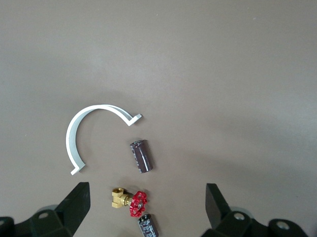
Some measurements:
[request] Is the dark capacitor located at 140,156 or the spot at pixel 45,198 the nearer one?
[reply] The dark capacitor located at 140,156.
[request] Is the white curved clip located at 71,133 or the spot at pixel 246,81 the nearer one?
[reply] The spot at pixel 246,81.
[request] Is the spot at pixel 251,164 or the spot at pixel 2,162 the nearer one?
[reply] The spot at pixel 251,164.
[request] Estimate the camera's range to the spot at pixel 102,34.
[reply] Around 15.9 inches.
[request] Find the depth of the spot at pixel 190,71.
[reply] Around 14.9 inches.
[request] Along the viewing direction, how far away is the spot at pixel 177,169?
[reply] Around 15.9 inches.
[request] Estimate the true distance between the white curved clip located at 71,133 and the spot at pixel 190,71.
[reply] Around 11.0 inches.
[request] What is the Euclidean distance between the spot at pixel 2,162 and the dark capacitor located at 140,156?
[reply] Around 14.4 inches.
